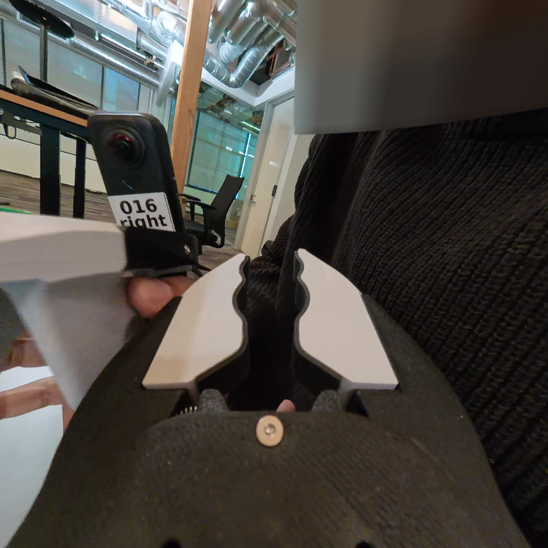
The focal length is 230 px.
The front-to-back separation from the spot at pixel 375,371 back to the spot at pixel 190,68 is 86.5 inches.
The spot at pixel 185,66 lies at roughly 88.3 inches from the camera.
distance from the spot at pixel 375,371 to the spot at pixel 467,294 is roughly 3.8 inches
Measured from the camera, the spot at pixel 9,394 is 4.6 inches away.
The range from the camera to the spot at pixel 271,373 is 9.6 inches.
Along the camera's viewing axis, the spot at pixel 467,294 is 4.9 inches out.
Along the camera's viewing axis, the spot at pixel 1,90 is 41.8 inches out.
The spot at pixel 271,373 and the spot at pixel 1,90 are 69.9 inches apart.
